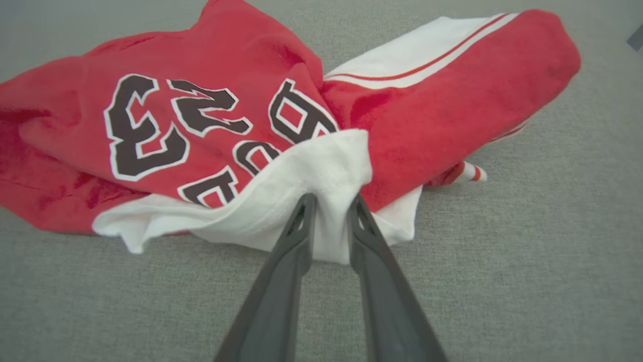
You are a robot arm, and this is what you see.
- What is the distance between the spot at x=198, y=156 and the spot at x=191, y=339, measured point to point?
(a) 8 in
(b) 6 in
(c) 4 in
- c
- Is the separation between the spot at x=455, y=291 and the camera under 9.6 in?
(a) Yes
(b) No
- a
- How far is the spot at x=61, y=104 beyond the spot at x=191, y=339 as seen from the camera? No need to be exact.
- 1 in
